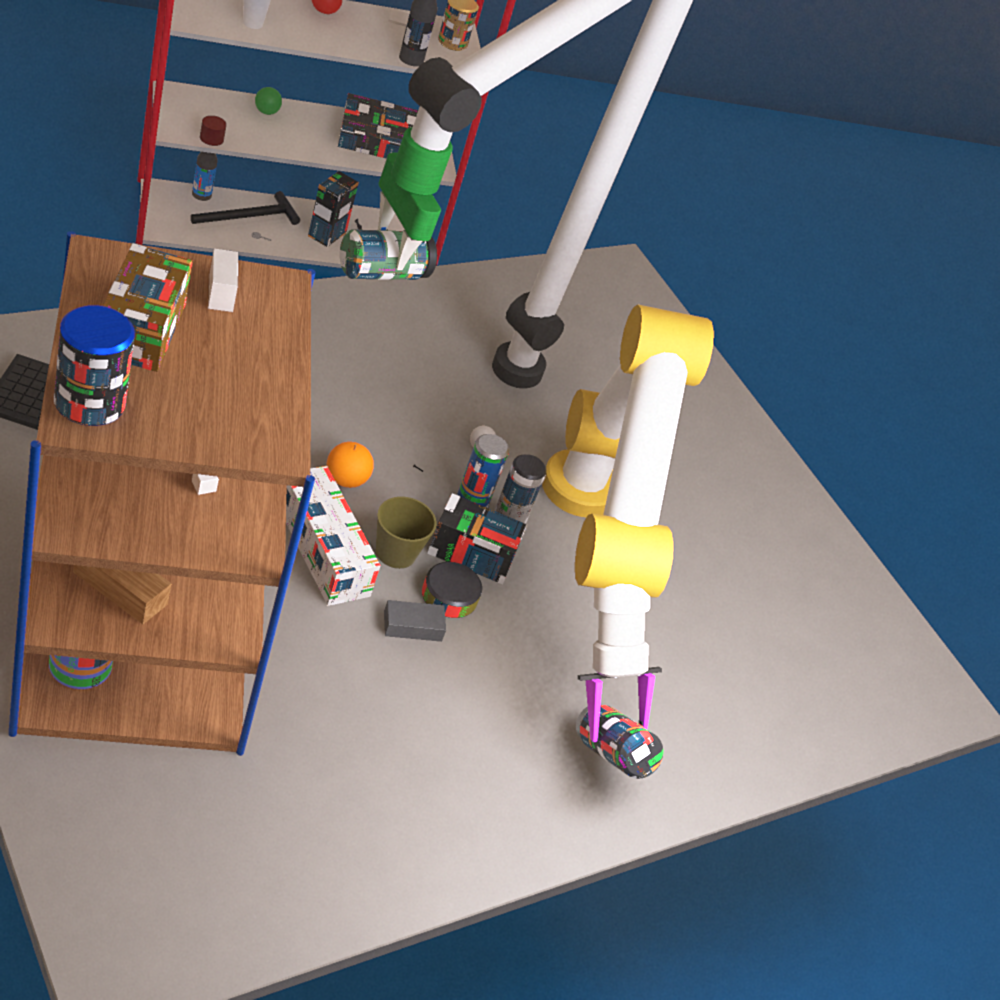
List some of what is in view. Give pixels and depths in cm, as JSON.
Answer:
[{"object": "box", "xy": [333, 541], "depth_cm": 226.6}]

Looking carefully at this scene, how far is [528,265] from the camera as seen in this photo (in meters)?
2.959

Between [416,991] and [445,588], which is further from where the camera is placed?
[416,991]

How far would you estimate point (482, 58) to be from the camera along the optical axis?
2.108 meters

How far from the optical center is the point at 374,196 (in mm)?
4344

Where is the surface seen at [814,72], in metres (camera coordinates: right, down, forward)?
(1.022, -1.390, 5.168)

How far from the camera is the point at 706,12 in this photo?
194.87 inches

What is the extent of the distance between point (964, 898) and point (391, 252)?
1872mm

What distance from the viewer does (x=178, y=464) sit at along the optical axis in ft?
5.499

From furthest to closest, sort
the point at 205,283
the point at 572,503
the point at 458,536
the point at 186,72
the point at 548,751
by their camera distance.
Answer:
the point at 186,72 > the point at 572,503 > the point at 458,536 > the point at 548,751 > the point at 205,283

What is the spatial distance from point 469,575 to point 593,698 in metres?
0.327

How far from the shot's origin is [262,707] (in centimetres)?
212.6

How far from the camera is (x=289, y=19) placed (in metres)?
3.696

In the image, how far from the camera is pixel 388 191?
2239 millimetres

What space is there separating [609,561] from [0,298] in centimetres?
216.6

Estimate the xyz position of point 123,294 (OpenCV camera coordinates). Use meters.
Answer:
(-0.408, -0.223, 1.725)

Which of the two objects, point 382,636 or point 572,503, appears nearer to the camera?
point 382,636

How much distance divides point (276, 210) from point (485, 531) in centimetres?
203.1
